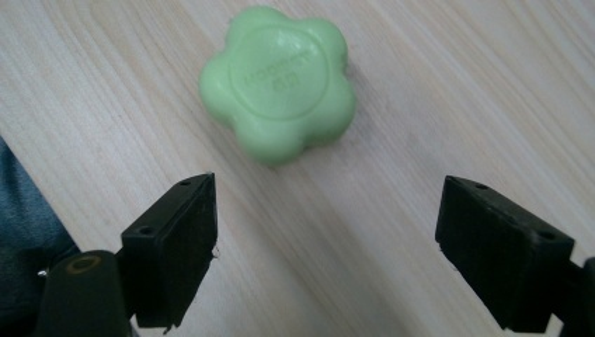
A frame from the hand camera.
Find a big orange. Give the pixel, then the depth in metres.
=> No big orange in view.
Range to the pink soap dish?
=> Not in frame.
Need to know the nearer one: the spot at 375,117 or the green flower-shaped soap.
=> The green flower-shaped soap.
